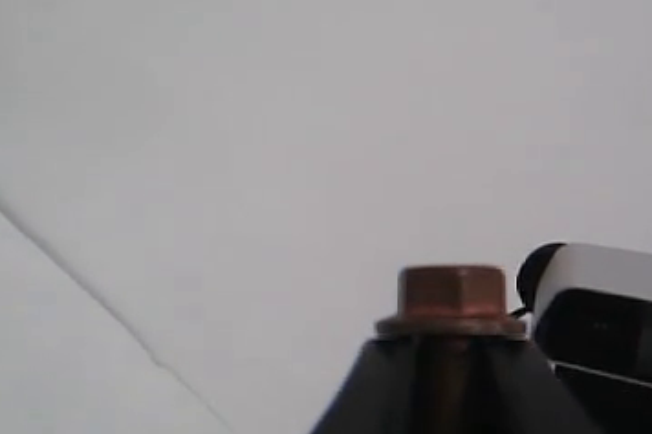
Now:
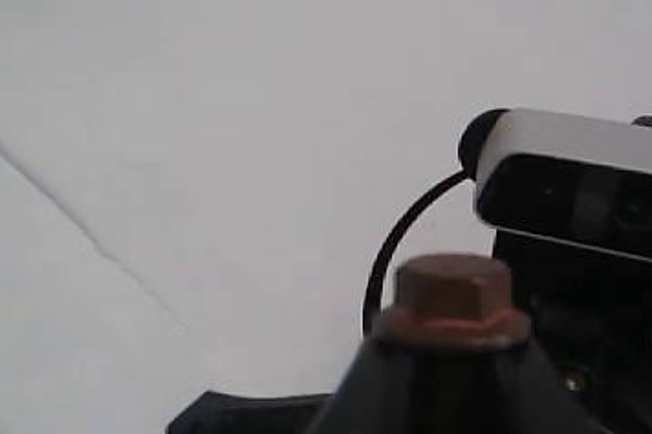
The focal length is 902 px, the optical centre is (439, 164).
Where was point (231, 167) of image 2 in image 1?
[294, 290]
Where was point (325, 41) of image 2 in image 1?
[380, 166]
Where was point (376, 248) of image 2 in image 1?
hidden
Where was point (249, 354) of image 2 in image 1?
out of view
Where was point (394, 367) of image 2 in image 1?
on the gripper
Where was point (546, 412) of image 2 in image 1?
on the gripper
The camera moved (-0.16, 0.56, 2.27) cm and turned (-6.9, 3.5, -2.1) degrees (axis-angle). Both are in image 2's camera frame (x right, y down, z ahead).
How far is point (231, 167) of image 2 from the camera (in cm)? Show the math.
In image 1: (294, 290)
Lens distortion: small
Corrected for the turn = (294, 290) rotated by (6.9, -3.5, 2.1) degrees = (236, 175)
Shift in y = 175 - 167 = 8 px, too small to triangulate
Depth by eye ~ 69.0 cm
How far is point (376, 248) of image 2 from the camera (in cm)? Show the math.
In image 1: hidden, so can't triangulate
Depth by eye ~ 70.4 cm
